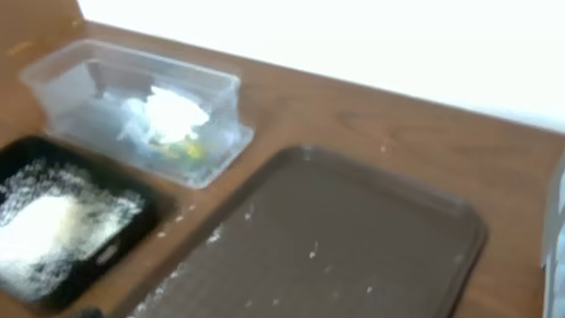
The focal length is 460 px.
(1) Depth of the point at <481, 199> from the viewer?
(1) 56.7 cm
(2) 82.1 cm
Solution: (1) 56.7 cm
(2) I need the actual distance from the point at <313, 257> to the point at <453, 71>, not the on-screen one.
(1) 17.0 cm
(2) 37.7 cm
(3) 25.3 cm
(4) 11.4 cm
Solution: (2) 37.7 cm
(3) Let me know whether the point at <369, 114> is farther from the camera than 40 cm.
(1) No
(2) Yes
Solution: (2) Yes
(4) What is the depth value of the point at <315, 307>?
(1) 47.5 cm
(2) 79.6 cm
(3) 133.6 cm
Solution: (1) 47.5 cm
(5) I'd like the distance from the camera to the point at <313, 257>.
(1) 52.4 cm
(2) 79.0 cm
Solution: (1) 52.4 cm
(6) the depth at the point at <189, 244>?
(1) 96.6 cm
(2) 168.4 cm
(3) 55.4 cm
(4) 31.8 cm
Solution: (3) 55.4 cm
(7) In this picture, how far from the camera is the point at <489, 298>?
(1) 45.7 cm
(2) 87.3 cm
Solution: (1) 45.7 cm
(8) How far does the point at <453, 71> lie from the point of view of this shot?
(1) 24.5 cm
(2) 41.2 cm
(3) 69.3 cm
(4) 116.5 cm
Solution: (3) 69.3 cm
